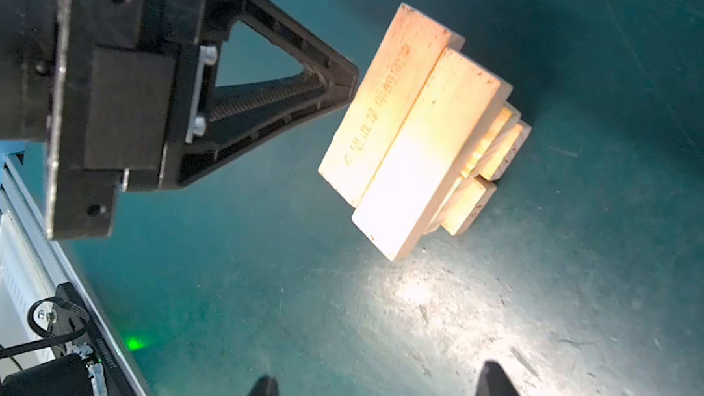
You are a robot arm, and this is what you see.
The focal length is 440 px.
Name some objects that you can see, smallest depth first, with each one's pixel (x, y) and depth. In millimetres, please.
wooden block: [460, 99]; 152 mm
wooden block: [495, 162]; 174 mm
wooden block: [467, 201]; 180 mm

